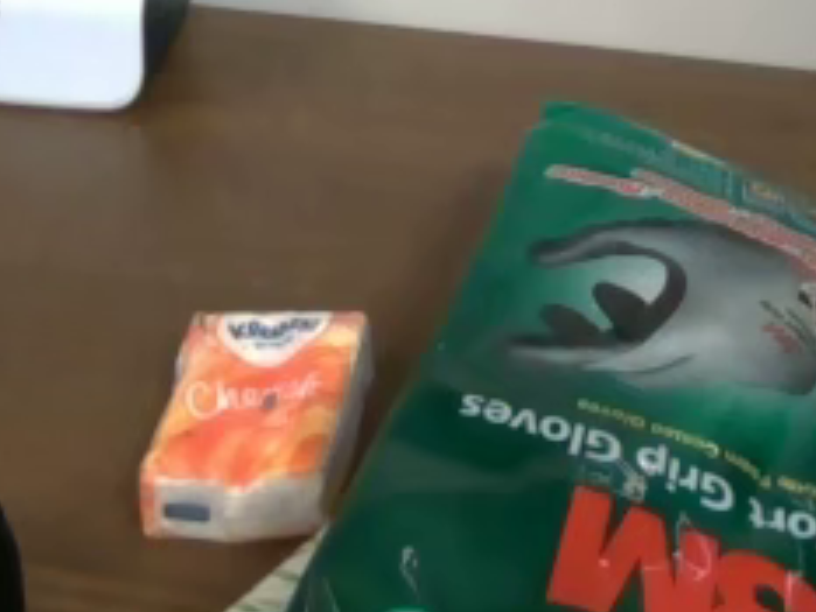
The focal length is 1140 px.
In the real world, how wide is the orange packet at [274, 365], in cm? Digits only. 5.4
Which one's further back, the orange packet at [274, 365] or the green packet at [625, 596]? orange packet
